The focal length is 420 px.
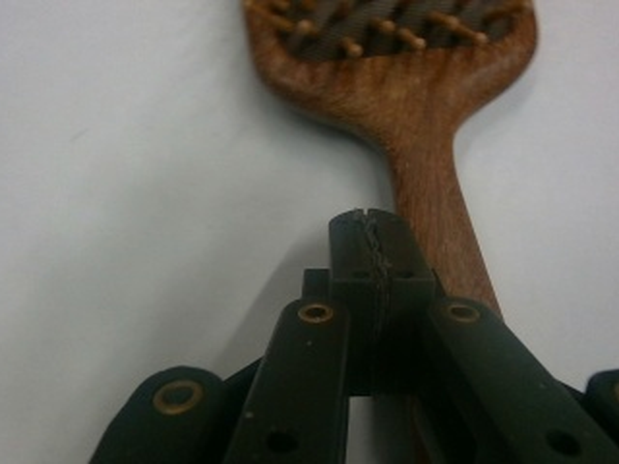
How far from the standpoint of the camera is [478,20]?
102 millimetres

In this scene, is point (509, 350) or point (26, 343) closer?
point (509, 350)

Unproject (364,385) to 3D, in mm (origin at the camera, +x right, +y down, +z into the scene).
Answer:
(11, 30, 81)

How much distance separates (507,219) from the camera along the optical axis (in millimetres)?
116

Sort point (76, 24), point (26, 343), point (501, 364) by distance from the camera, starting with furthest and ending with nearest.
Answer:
point (76, 24) → point (26, 343) → point (501, 364)

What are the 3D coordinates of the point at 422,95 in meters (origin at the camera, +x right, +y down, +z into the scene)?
(0.027, -0.032, 0.098)

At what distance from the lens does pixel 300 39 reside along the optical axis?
0.330 ft

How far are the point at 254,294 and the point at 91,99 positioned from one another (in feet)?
0.257

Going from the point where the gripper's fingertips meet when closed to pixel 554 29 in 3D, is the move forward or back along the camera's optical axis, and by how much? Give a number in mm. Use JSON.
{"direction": "forward", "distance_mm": 18}

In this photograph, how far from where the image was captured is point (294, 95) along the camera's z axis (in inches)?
3.91

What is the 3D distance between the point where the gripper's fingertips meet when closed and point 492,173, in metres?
0.047

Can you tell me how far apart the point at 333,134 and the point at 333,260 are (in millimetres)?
55

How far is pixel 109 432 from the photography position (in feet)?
0.177

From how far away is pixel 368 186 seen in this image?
12.0cm

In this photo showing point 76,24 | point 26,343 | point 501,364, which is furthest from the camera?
point 76,24

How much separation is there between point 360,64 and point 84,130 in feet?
0.275

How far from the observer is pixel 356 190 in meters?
0.120

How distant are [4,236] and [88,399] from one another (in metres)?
0.051

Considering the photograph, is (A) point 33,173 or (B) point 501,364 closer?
(B) point 501,364

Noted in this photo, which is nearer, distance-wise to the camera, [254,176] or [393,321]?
[393,321]

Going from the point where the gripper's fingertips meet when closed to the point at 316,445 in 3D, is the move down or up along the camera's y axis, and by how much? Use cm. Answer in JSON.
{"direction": "down", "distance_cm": 1.7}

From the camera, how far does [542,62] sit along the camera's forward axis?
12.8 centimetres

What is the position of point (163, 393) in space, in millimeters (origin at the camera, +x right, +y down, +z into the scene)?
(-21, 23, 61)

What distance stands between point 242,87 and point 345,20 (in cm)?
4.1

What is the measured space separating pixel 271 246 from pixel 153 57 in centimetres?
7.2

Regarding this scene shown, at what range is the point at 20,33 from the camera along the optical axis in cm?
13.6

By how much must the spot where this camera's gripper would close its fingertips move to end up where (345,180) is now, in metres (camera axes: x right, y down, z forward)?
(-0.004, -0.022, 0.007)
